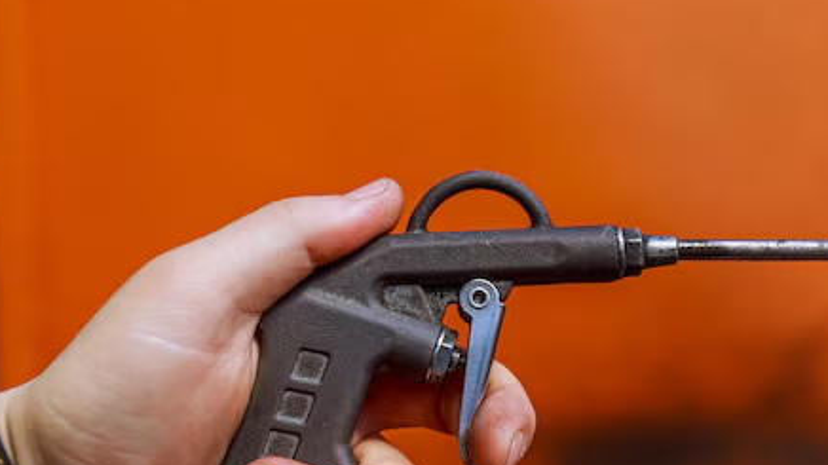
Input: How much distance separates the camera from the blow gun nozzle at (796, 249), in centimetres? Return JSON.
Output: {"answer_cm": 39.9}
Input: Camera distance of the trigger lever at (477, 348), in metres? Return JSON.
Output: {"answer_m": 0.407}
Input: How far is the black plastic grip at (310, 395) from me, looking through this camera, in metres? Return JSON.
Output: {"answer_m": 0.413}
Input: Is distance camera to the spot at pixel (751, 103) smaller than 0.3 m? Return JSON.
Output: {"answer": false}
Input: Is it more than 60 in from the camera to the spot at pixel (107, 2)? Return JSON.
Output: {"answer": false}
